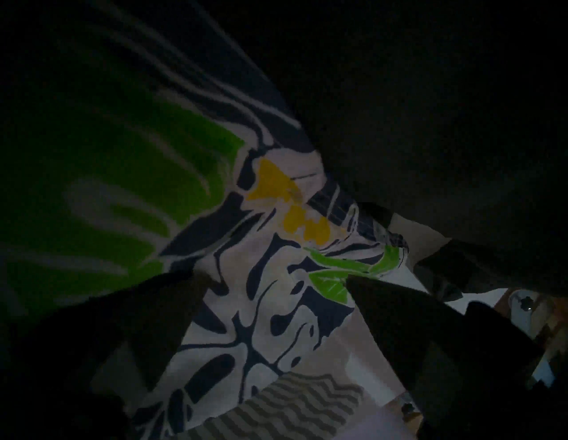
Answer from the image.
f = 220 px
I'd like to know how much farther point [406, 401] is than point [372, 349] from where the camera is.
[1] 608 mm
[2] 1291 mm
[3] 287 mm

[3] 287 mm

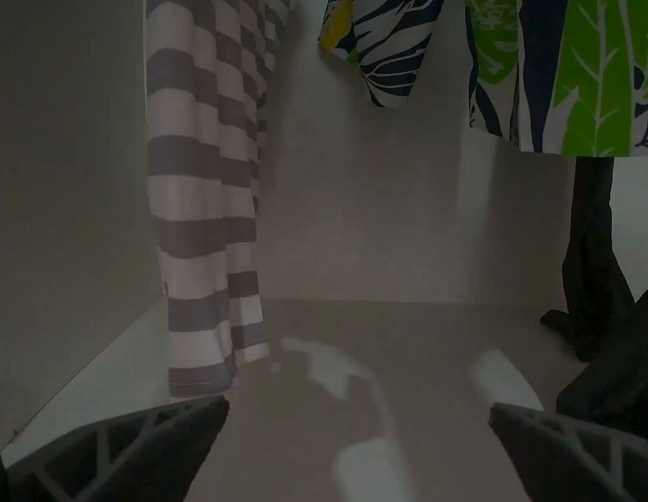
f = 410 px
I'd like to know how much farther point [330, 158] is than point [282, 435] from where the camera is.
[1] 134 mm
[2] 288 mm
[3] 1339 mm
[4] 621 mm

[2] 288 mm

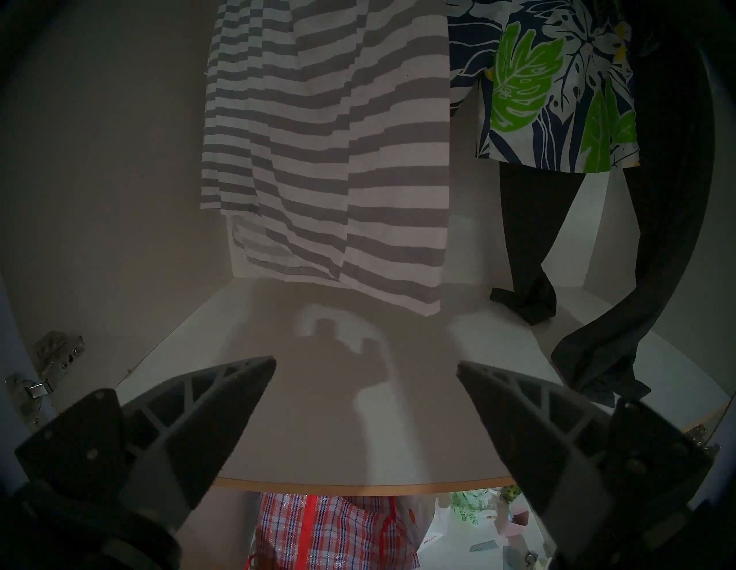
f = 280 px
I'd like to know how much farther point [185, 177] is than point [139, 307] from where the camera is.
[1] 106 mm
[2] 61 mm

[1] 106 mm

